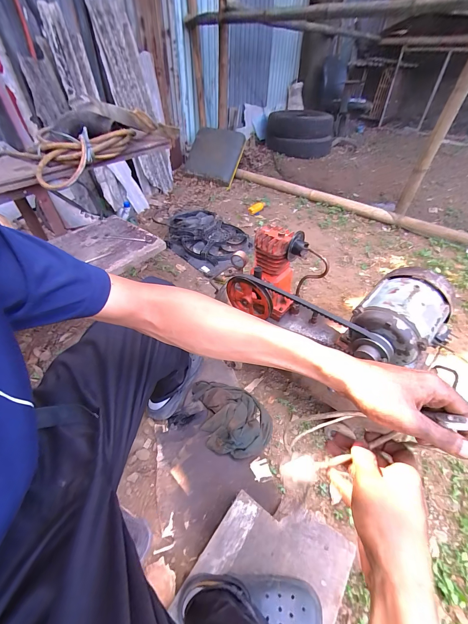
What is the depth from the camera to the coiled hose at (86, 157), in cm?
79.6
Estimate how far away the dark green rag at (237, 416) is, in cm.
88.7
